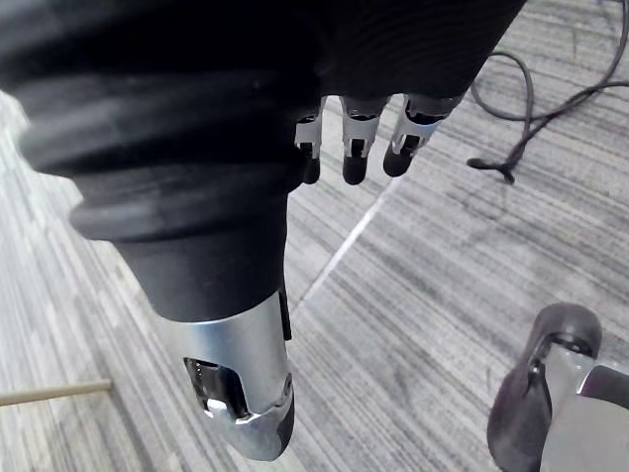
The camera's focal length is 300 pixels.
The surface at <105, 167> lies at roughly 1.9 in from the camera.
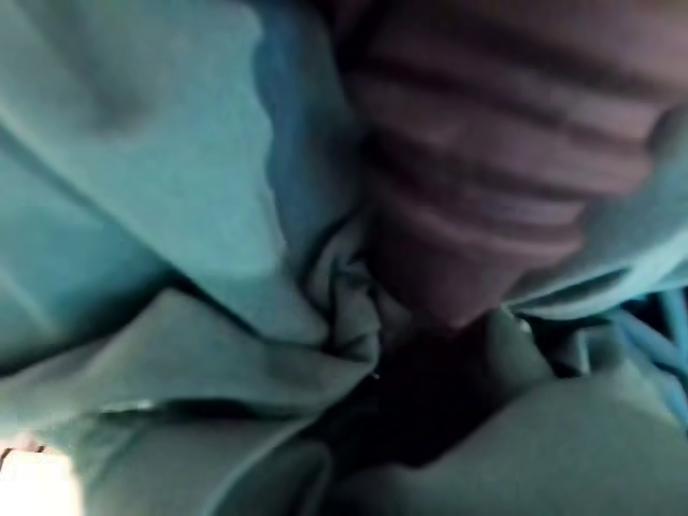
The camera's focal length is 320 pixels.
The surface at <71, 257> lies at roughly 2.6 in from the camera.
